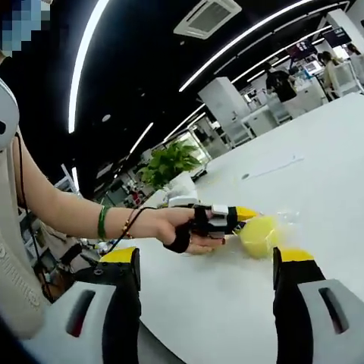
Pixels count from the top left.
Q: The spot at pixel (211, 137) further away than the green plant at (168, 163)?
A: yes
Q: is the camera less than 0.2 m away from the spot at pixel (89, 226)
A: no
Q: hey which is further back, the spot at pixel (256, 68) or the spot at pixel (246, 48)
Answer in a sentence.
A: Of the spot at pixel (256, 68) and the spot at pixel (246, 48), the one sitting further away is the spot at pixel (256, 68).
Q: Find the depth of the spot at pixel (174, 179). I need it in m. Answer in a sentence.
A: Measured from the camera, the spot at pixel (174, 179) is 0.92 m away.
